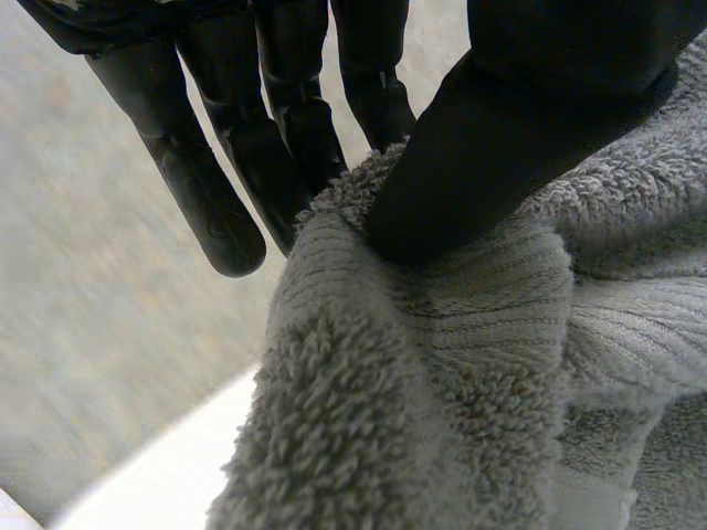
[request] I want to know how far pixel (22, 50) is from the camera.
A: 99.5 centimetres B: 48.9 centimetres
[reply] B
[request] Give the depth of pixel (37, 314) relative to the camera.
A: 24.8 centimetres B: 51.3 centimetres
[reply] B
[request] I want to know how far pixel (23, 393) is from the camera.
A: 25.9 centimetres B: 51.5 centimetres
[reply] B
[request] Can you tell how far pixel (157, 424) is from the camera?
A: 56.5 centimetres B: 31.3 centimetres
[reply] A
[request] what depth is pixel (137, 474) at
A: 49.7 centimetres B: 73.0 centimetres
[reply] A
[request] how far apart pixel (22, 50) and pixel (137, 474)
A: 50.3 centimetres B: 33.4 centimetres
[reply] A
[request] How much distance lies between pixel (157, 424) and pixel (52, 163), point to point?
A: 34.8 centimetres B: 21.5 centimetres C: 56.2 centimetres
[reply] A
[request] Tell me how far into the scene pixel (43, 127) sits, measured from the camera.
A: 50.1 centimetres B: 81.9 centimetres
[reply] A
